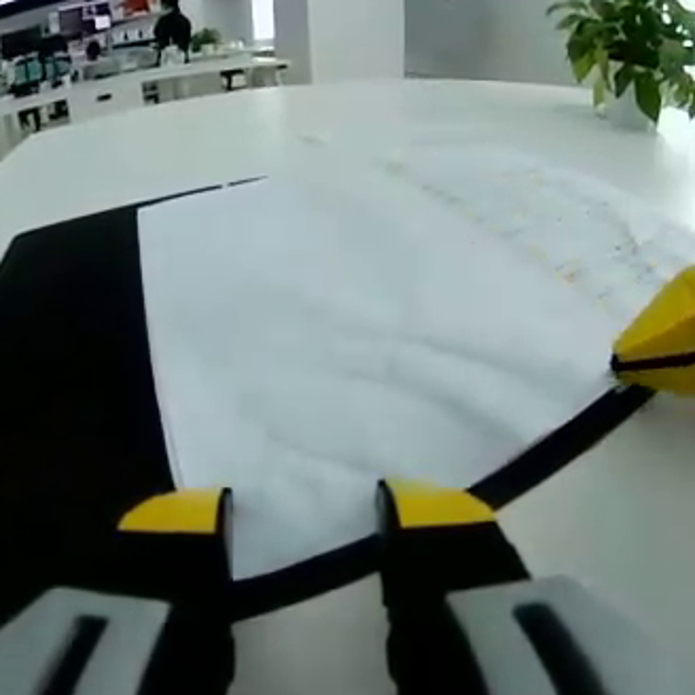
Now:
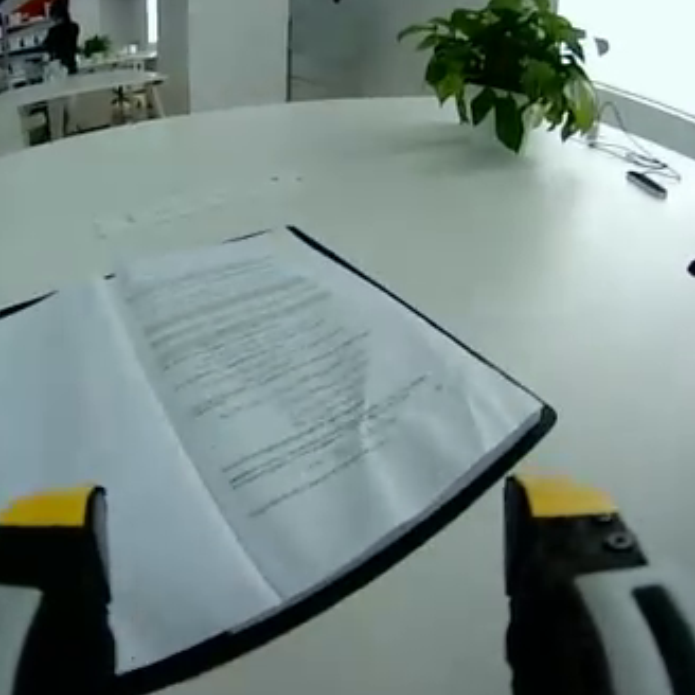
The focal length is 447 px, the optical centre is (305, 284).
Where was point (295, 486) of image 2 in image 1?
[619, 285]
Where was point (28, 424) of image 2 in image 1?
[325, 251]
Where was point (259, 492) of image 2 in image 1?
[595, 288]
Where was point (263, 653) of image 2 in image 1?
[648, 420]
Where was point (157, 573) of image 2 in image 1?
[540, 348]
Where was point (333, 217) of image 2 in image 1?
[530, 146]
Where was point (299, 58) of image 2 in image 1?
[413, 54]
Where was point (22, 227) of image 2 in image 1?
[219, 140]
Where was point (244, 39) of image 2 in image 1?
[362, 30]
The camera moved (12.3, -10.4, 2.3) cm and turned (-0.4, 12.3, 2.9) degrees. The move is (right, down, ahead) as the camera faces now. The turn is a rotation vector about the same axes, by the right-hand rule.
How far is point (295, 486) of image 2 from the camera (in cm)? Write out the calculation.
Match in image 1: (619, 285)
Lens distortion: too large to triangulate
Estimated depth ≈ 19.7 cm
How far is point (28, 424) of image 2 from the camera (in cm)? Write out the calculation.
Match in image 1: (325, 251)
Lens distortion: too large to triangulate
Estimated depth ≈ 22.1 cm
